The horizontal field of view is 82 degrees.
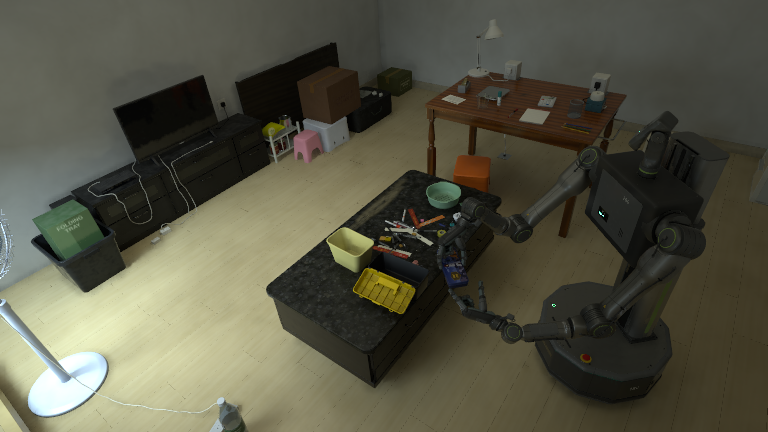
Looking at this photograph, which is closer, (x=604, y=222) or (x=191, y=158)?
(x=604, y=222)

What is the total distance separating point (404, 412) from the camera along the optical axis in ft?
6.946

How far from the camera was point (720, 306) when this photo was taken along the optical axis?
98.16 inches

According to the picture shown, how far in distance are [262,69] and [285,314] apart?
268.1cm

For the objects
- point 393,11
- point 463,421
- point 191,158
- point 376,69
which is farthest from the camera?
point 376,69

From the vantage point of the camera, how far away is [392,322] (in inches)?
79.33

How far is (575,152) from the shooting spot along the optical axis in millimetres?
3932

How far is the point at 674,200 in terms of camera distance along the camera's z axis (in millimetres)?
1478

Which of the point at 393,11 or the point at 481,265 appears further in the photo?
the point at 393,11

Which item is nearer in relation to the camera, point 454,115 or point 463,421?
point 463,421

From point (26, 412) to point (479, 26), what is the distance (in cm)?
467.1

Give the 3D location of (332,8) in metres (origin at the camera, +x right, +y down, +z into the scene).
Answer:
(-0.535, -2.157, 4.563)

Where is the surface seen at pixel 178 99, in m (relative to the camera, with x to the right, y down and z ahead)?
(-1.570, -0.890, 3.353)

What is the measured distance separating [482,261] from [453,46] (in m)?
2.881

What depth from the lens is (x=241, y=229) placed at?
10.986 ft

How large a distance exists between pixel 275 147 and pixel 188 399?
96.22 inches

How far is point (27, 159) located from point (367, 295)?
2.477m

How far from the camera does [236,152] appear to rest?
377.4cm

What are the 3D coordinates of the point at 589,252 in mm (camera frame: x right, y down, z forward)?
(1362, 242, 2908)

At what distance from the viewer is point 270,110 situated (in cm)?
423.9

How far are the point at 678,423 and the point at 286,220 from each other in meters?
2.682

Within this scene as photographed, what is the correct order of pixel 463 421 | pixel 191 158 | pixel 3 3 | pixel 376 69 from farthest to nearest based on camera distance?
pixel 376 69
pixel 191 158
pixel 3 3
pixel 463 421

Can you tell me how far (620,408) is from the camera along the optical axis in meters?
2.065
